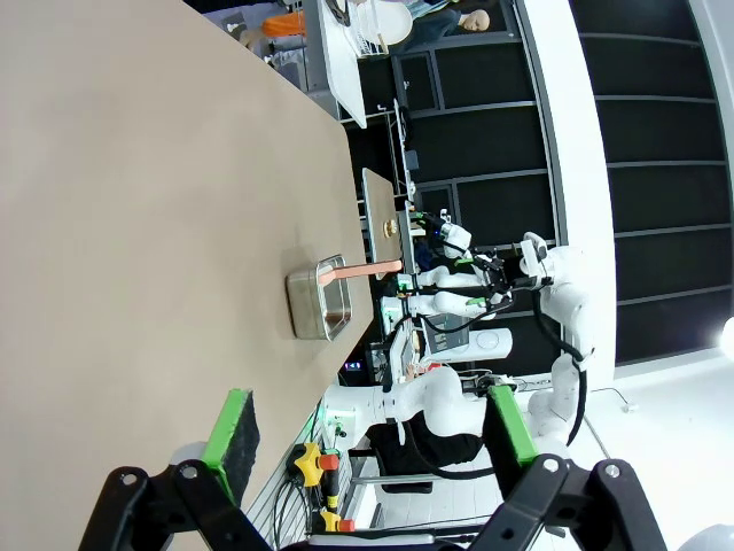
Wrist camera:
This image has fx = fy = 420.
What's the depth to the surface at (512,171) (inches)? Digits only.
146.3
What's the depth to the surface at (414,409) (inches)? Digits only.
44.1
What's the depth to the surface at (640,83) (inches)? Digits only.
126.0
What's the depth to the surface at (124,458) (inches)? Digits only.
10.1
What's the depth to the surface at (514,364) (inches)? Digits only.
156.7
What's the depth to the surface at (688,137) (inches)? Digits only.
124.9
